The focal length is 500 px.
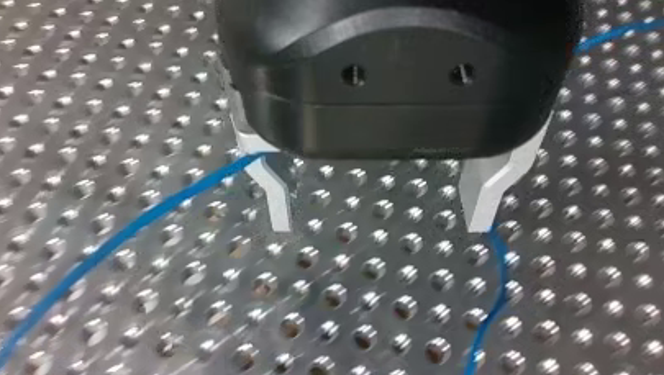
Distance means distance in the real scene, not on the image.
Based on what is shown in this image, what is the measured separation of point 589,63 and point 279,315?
0.707 feet

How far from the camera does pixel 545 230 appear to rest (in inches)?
8.55

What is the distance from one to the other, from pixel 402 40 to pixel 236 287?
14.4 centimetres

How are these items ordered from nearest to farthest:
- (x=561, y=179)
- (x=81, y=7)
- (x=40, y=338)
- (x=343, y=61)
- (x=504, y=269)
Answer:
(x=343, y=61) < (x=40, y=338) < (x=504, y=269) < (x=561, y=179) < (x=81, y=7)

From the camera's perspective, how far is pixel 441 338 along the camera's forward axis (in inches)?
7.47

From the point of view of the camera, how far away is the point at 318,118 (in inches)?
3.41

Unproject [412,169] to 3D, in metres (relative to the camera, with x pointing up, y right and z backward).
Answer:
(0.008, 0.037, -0.230)

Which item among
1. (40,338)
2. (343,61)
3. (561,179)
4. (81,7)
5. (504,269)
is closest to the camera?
(343,61)

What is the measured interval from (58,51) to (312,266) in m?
0.168

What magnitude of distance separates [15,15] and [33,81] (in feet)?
0.164

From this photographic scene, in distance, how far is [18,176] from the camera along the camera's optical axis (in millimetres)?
214

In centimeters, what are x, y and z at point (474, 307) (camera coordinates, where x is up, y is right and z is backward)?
(-4.8, 5.7, -19.7)

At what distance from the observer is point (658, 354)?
0.627 ft

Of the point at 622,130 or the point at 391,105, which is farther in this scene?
the point at 622,130

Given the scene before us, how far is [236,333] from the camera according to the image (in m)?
0.186

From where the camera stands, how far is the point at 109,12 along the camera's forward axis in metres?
0.271

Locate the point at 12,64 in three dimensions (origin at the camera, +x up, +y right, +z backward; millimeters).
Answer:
(60, -156, -248)

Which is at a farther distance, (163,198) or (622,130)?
(622,130)

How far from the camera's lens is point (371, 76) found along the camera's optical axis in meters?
0.079

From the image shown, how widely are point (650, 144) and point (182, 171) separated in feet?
0.739

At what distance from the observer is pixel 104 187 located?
0.215 metres

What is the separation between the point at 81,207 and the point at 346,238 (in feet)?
0.365

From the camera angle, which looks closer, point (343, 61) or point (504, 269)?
point (343, 61)
